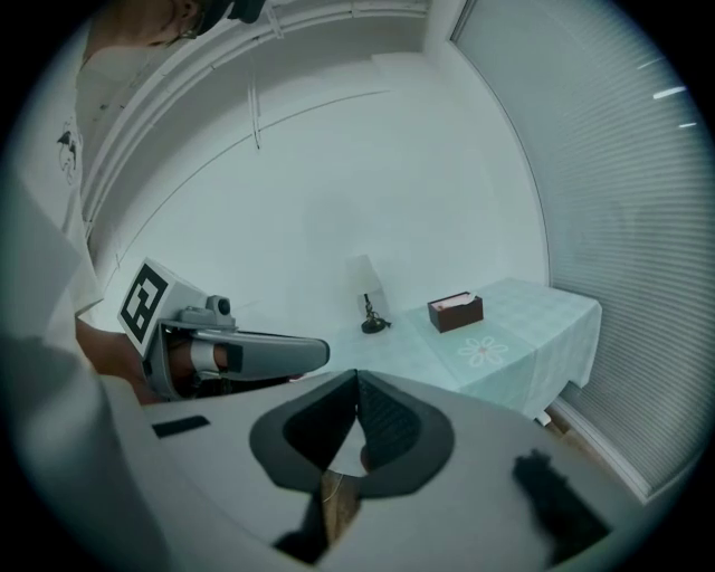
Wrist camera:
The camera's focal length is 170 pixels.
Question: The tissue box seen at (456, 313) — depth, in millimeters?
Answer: ~610 mm.

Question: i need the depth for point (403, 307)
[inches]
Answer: ~36.7 in.

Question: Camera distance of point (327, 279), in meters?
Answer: ~0.911 m.

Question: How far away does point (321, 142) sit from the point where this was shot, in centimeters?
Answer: ~78.7 cm.

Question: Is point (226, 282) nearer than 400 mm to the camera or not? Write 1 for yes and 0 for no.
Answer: 0

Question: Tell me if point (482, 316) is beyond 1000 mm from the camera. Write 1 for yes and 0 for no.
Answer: 0

